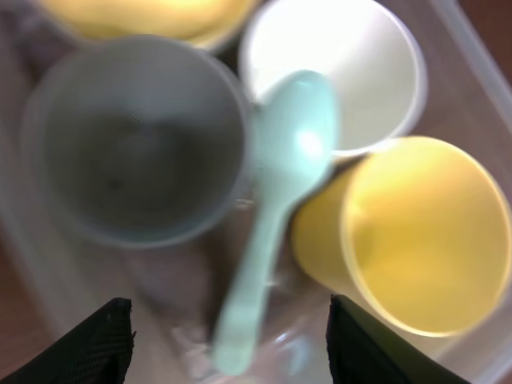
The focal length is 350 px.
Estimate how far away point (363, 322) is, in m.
0.07
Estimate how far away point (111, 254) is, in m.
0.20
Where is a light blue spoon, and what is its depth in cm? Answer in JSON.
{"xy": [297, 122], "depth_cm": 12.7}
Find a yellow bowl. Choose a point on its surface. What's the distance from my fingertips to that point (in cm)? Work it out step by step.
Where the fingertips would meet: at (218, 315), depth ≈ 9.5 cm
Yellow bowl: at (405, 230), depth ≈ 18.2 cm
Ahead = object depth - fingertip depth = 18.2 - 9.5 = 8.7 cm
Right of the fingertips ≈ 9.8 cm
Down from the fingertips ≈ -1.4 cm
Straight-line distance = √(ahead² + right² + down²) = √(8.7² + 9.8² + (-1.4)²) = 13.2 cm
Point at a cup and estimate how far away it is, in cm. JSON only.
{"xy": [138, 145], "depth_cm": 20.1}
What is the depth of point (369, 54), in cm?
15.8
